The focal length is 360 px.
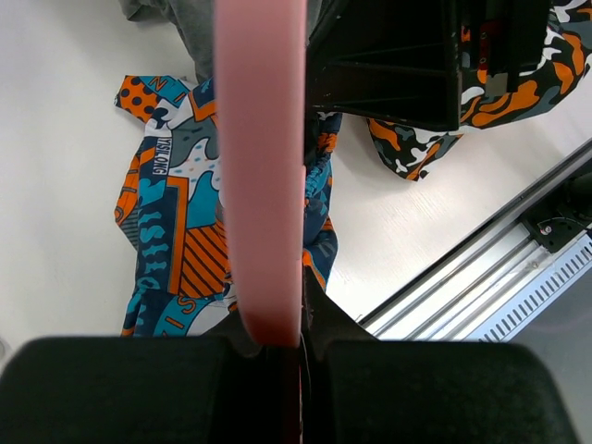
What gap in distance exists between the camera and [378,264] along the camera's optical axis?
48.4cm

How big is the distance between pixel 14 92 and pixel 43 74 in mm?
43

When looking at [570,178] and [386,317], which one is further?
[570,178]

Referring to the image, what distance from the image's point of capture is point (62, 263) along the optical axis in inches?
17.26

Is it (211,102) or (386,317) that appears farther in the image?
(386,317)

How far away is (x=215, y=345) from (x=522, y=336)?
56.6cm

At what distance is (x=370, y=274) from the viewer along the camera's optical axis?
1.575 ft

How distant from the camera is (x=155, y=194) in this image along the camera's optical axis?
409 mm

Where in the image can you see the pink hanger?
(259,185)

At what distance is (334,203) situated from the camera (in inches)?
19.44

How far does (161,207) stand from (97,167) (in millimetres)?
138

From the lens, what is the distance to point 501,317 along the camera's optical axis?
0.486 m

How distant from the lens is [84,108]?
0.481 m

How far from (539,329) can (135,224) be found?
0.557 metres

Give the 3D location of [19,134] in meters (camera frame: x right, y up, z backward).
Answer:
(-0.362, 0.118, -0.464)

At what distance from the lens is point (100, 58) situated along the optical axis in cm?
49.8

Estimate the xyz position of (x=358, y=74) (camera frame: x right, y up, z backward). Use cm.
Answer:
(2.4, 6.0, -14.2)

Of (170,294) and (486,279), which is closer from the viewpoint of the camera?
(170,294)
